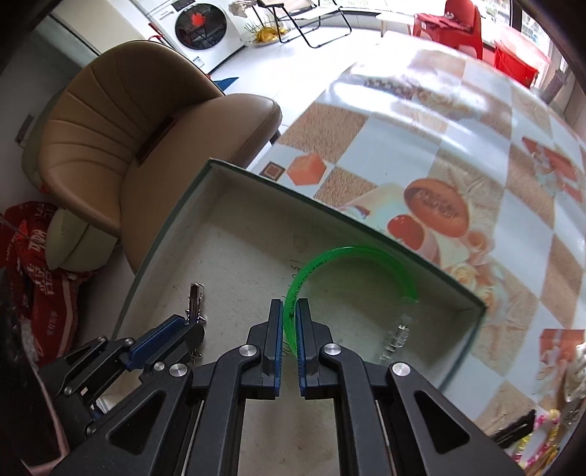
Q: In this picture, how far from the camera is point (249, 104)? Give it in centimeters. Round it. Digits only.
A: 41
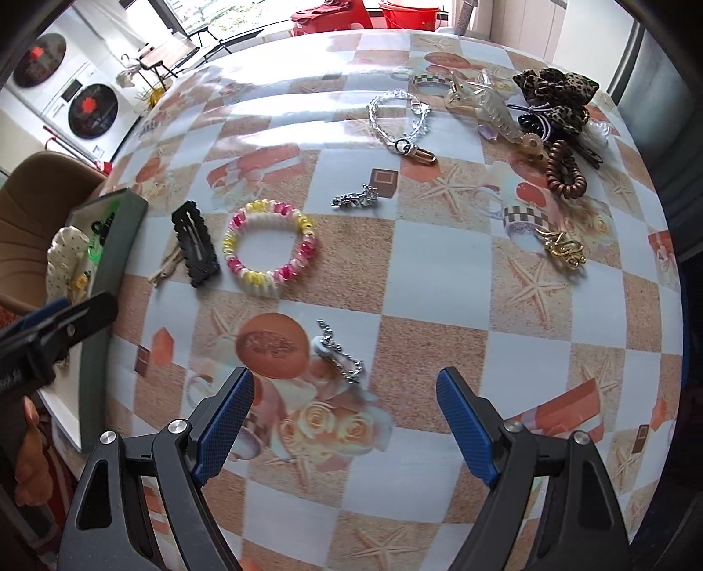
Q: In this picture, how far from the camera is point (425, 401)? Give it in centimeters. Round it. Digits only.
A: 14
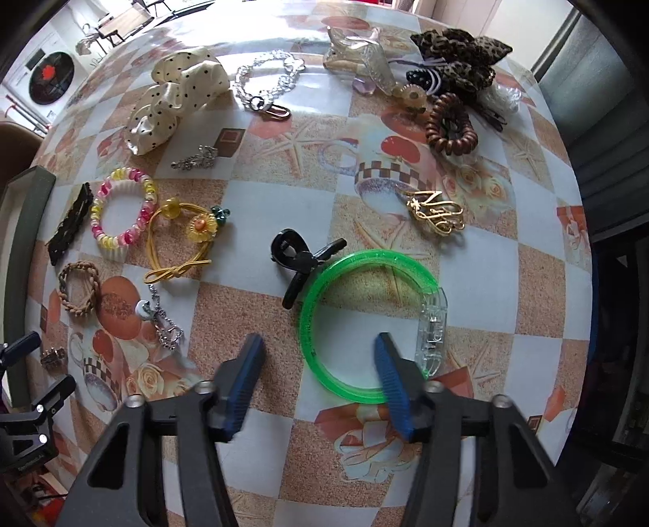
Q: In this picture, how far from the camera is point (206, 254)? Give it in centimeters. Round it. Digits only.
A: 13
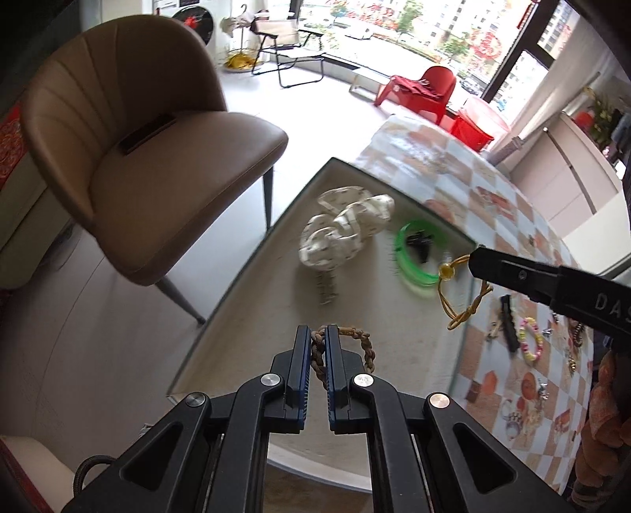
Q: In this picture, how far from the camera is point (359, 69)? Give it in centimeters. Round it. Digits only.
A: 141
